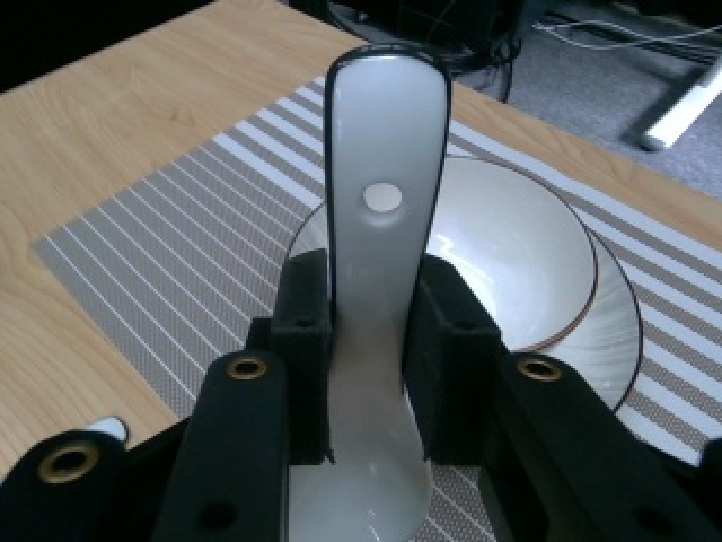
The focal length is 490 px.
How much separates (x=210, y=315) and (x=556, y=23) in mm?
1910

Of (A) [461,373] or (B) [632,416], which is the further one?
(B) [632,416]

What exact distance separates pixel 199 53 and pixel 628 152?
1.248 meters

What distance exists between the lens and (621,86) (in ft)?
5.073

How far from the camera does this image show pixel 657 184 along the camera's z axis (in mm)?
366

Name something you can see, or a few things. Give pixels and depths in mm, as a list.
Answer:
- white spoon [384,226]: 87 mm
- striped mat [177,260]: 300 mm
- bowl [515,256]: 255 mm

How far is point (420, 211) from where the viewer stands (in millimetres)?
86

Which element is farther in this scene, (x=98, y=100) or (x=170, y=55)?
(x=170, y=55)

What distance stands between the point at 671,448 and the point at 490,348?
0.740 ft

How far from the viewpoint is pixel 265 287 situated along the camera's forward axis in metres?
0.291

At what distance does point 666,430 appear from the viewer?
25.3 cm

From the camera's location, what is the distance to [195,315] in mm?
277

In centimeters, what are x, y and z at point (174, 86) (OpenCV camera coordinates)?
(-16.4, -16.2, 41.7)

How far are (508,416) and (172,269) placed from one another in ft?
0.873

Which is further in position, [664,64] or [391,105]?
[664,64]

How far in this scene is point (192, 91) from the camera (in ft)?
1.357

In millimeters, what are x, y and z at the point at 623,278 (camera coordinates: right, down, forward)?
(136, 4, 268)

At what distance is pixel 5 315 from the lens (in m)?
0.269
